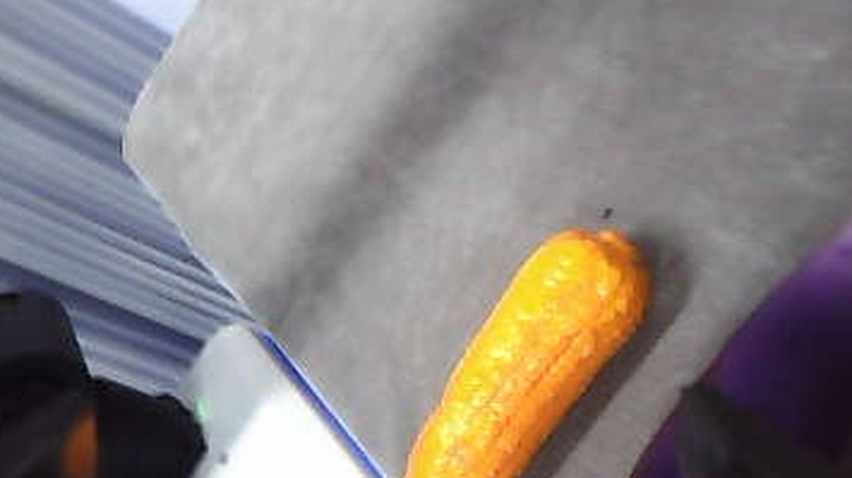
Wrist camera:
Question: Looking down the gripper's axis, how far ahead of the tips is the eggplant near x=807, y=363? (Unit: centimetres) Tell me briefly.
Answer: 18.3 centimeters or so.

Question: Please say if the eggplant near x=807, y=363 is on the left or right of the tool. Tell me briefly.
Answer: Confirmed: right.

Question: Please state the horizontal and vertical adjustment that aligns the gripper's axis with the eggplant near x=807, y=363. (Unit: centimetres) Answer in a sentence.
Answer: It's 12.8 centimeters to the right and 10.5 centimeters down.

